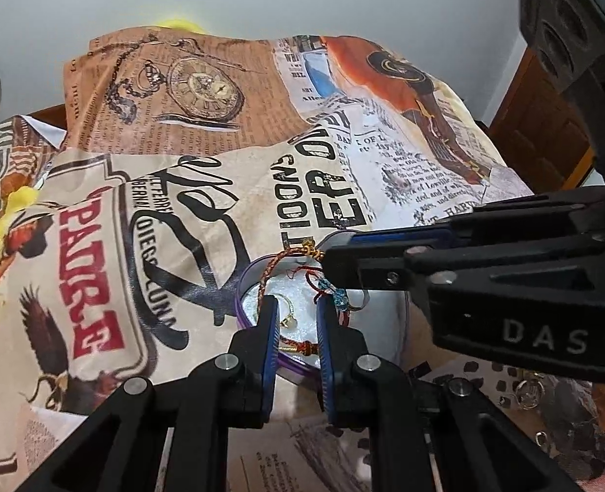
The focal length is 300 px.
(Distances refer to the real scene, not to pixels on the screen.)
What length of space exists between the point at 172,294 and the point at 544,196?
217 mm

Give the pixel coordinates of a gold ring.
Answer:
[287, 313]

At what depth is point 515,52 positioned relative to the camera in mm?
1330

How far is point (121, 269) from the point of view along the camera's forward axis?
0.170 m

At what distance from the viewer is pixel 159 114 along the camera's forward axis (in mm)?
341

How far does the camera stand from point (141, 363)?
0.148m

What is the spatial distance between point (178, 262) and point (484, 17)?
2.014 metres

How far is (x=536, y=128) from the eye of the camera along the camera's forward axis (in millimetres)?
1386

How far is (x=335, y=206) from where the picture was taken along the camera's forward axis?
0.242m

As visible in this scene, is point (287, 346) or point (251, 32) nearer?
point (287, 346)

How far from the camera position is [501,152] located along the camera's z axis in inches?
68.09

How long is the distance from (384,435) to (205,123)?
41.5cm

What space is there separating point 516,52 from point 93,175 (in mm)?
2345

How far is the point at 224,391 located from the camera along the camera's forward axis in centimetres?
7.2

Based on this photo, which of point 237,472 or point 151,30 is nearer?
point 237,472

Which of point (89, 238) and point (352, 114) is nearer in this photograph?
point (89, 238)

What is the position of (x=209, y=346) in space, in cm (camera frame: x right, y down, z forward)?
(-5.6, 6.1, 16.8)

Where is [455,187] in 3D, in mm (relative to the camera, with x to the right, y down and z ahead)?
(147, -54, 258)
